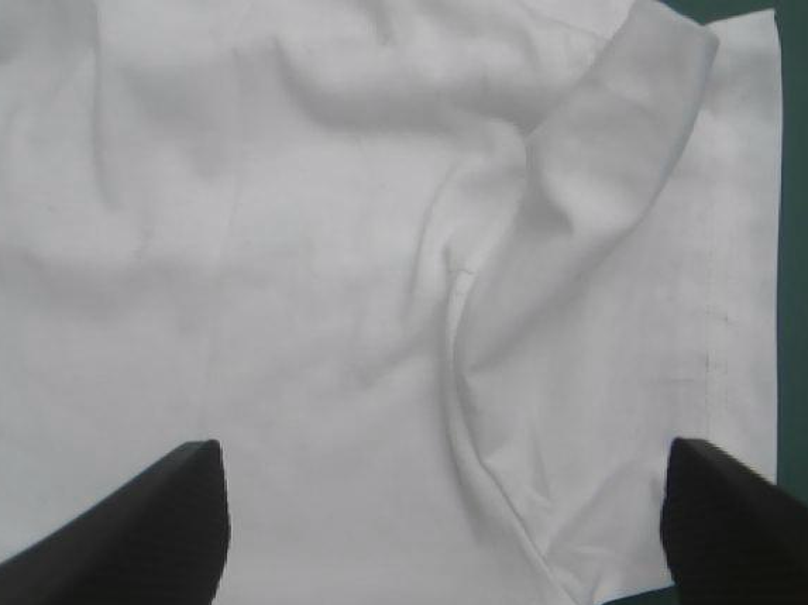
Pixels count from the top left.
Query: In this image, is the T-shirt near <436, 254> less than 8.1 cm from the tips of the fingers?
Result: No.
